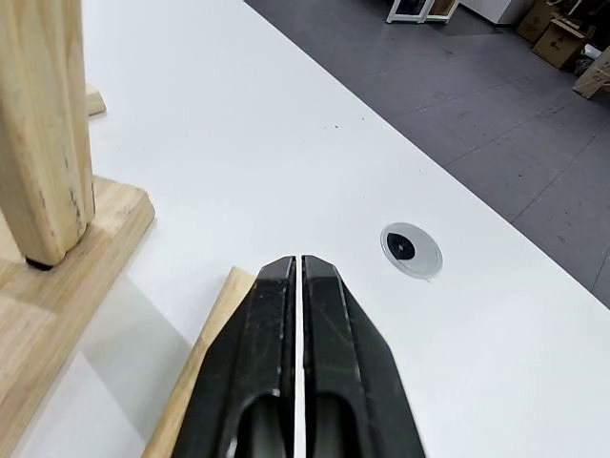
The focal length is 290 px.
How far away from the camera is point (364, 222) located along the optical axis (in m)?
0.258

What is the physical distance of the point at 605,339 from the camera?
24.4cm

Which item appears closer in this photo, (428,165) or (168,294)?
(168,294)

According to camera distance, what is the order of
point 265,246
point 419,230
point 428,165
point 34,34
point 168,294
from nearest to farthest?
point 34,34 < point 168,294 < point 265,246 < point 419,230 < point 428,165

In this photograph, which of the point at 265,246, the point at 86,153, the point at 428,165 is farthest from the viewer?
the point at 428,165

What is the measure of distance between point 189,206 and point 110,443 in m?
0.150

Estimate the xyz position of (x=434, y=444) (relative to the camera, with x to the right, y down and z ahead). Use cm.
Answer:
(7.7, 11.4, 16.8)

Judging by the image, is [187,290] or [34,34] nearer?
[34,34]

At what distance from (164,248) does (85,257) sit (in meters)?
0.047

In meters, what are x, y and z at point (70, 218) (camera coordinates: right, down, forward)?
(-0.111, -0.014, 0.139)

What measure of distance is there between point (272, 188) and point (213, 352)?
20.7 centimetres

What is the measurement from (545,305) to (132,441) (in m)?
0.314

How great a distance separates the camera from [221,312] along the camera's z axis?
16.3 centimetres

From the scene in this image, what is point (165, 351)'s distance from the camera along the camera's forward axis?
157mm

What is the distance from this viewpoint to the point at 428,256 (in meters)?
0.252

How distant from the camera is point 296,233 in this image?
0.233 meters

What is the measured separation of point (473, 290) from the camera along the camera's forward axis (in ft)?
0.793

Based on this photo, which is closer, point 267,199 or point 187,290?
point 187,290

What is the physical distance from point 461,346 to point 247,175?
218 millimetres

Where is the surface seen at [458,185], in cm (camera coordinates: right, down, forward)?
(17.6, -6.9, 32.3)

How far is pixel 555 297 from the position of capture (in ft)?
0.849

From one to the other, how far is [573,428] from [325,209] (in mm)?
235

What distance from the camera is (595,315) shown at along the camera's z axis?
25.7 centimetres
